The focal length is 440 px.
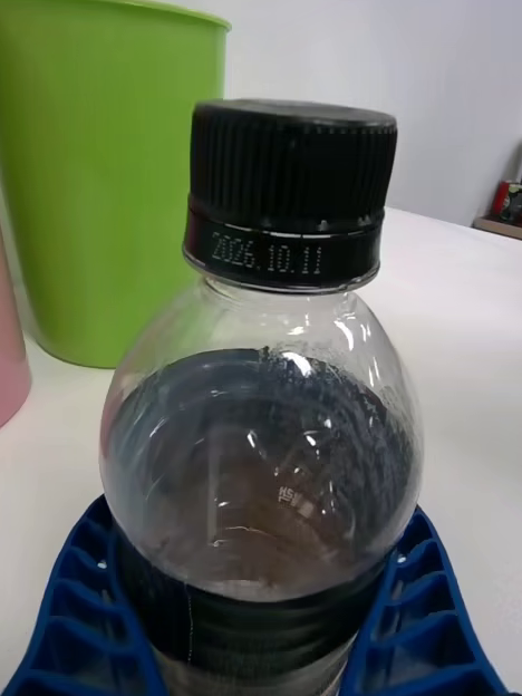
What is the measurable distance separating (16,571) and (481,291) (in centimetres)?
50.8

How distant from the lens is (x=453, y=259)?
0.600 metres

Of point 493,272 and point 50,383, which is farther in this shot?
point 493,272

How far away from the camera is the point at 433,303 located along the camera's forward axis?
466 mm

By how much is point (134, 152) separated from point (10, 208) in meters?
0.092

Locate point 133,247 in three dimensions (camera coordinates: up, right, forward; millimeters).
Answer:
(65, -82, 282)

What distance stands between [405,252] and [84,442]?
0.502 metres

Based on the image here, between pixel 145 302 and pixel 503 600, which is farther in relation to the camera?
pixel 145 302

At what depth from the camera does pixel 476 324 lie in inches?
17.04

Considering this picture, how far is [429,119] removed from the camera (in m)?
0.880

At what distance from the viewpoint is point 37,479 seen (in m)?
0.233

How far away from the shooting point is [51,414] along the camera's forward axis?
0.913 ft

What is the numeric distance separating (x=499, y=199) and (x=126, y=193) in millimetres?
1429

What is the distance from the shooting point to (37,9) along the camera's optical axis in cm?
21.0

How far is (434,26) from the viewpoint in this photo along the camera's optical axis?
0.755 meters

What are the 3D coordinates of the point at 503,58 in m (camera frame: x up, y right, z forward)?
(0.655, 0.548, 0.990)

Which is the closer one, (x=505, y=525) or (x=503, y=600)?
(x=503, y=600)

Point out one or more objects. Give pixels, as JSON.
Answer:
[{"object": "bottle", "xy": [264, 461]}]
